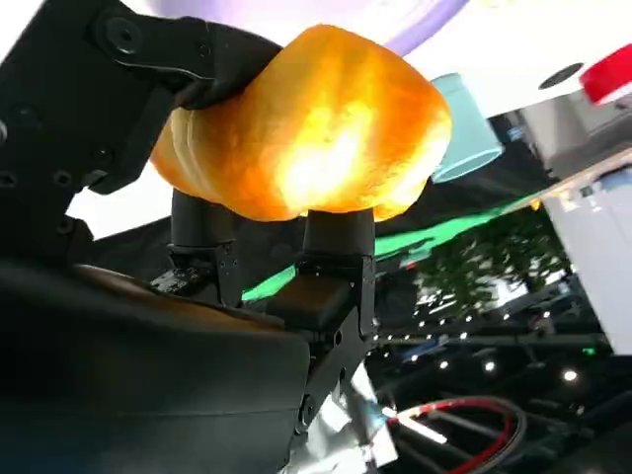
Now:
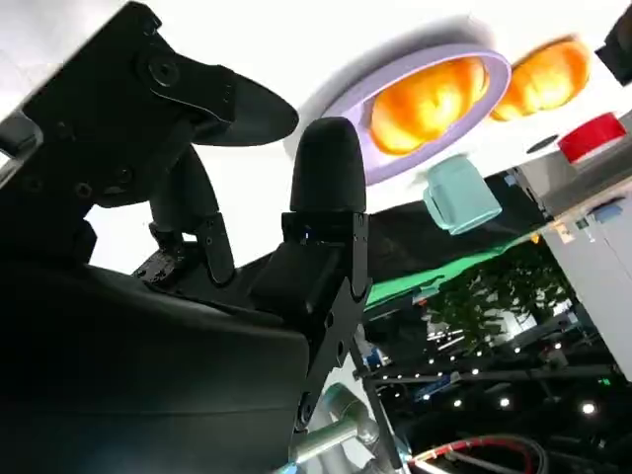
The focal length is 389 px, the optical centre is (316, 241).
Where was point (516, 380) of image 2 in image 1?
[503, 345]
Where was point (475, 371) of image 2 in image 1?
[463, 335]
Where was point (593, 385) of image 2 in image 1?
[578, 353]
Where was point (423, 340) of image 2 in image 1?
[413, 304]
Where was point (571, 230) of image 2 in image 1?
[574, 197]
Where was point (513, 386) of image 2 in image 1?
[500, 351]
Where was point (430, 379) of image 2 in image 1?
[418, 341]
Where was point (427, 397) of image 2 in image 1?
[414, 358]
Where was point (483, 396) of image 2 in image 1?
[469, 359]
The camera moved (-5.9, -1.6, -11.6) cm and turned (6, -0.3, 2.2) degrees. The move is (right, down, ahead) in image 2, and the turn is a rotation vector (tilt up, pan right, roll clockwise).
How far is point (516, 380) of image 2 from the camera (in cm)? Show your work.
Same point in image 1: (503, 345)
Lens distortion: small
With the camera's turn undone = (503, 345) rotated by (-6, 0.3, -2.2) degrees = (517, 383)
Shift in y = 383 - 380 = 3 px, too small to triangulate
Depth by eye ≈ 391.1 cm
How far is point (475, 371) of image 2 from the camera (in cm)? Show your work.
Same point in image 1: (463, 335)
Lens distortion: small
With the camera's turn undone = (463, 335) rotated by (-6, 0.3, -2.2) degrees = (474, 374)
Shift in y = 374 - 371 = 3 px, too small to triangulate
Depth by eye ≈ 415.6 cm
